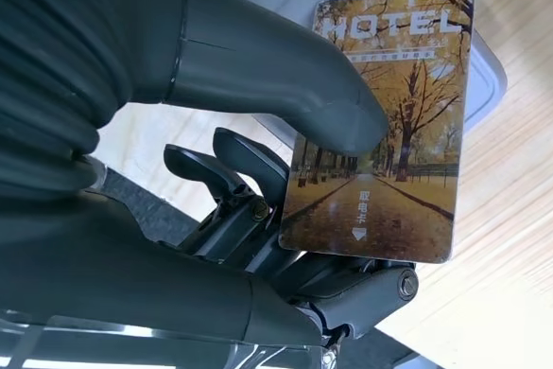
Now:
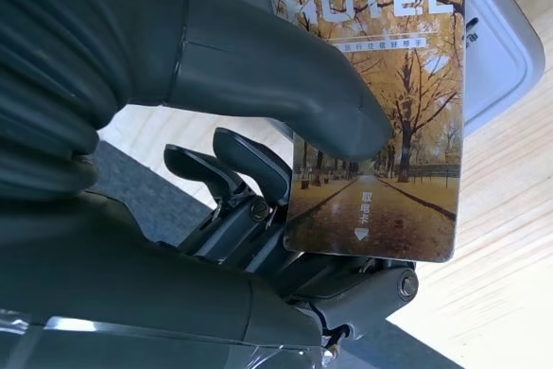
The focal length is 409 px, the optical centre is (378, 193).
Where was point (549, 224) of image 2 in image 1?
[520, 222]
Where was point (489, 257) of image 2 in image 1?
[472, 259]
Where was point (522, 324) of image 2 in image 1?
[505, 321]
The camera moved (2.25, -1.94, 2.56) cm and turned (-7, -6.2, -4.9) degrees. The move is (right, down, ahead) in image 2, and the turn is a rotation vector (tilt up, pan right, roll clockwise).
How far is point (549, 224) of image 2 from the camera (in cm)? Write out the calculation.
Match in image 1: (520, 222)
Lens distortion: small
Without the rotation = (520, 222) rotated by (7, 6.2, 4.9) degrees = (570, 187)
Parallax in y = 187 - 224 = -37 px
Pixels from centre = 187 - 193 = -6 px
Depth = (focal length × move down - pixels from centre × move ahead) / parallax = (409 × (-1.94) - (-6) × 2.56) / (-37) = (-793.46 - (-15.36)) / (-37) = -778.1 / (-37) = 21.0 cm
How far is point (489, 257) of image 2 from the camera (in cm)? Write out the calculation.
Match in image 1: (472, 259)
Lens distortion: small
Without the rotation = (472, 259) rotated by (7, 6.2, 4.9) degrees = (514, 220)
Parallax in y = 220 - 257 = -37 px
Pixels from centre = 220 - 193 = 27 px
Depth = (focal length × move down - pixels from centre × move ahead) / parallax = (409 × (-1.94) - 27 × 2.56) / (-37) = (-793.46 - 69.12) / (-37) = -862.58 / (-37) = 23.3 cm
